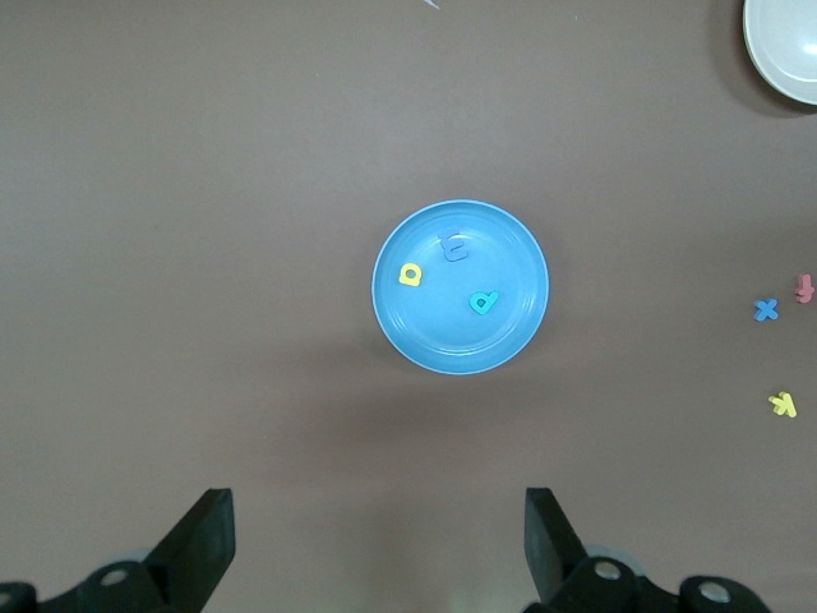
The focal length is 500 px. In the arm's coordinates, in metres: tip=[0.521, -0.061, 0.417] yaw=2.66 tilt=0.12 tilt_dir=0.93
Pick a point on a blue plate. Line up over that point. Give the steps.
Blue plate: pixel (512, 335)
Where the gripper would land: (410, 290)
Error right in the image: about 0.116 m
Error up in the image: about -0.053 m
Image right, in the arm's axes = (cos(yaw), sin(yaw)) = (cos(2.66), sin(2.66)) = (-0.886, 0.463)
Image up, in the arm's axes = (-sin(yaw), cos(yaw)) = (-0.463, -0.886)
Move = error right * image right + error up * image up = 0.116 * (-0.886, 0.463) + (-0.053) * (-0.463, -0.886) = (-0.078, 0.101) m
Goal = tip + move = (0.521, -0.061) + (-0.078, 0.101) = (0.443, 0.040) m
Distance to move = sqrt((-0.078)^2 + 0.101^2) = 0.128 m
Lined up already (within 0.02 m)? 0.128 >= 0.02, so no
